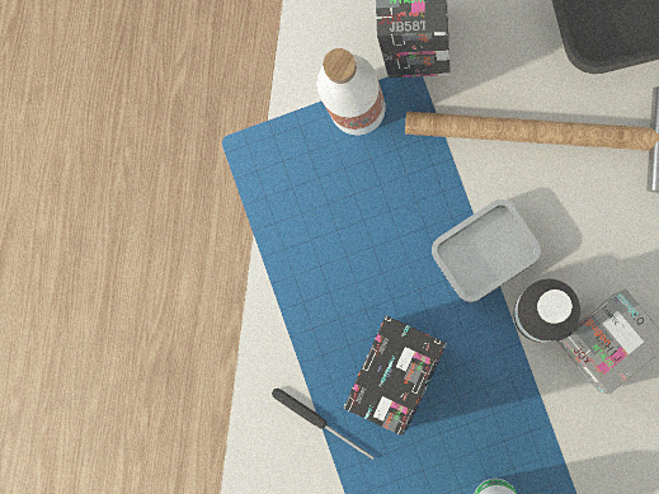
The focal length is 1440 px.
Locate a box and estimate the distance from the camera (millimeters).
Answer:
(413,15), 1353 millimeters

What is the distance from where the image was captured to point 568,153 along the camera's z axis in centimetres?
153.3

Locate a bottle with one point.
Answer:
[351,92]

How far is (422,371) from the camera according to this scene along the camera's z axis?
1374 millimetres

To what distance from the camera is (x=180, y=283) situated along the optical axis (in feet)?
7.94

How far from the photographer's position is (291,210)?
5.105 ft

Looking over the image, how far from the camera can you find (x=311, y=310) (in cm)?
154.6

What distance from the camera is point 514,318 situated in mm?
1499

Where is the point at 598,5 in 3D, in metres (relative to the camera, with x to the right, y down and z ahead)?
(0.290, -0.260, 1.539)

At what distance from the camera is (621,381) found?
139.2 centimetres

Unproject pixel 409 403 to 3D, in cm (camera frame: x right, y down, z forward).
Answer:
(7.6, 14.9, 137.2)

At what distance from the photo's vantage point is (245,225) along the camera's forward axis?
7.934 ft
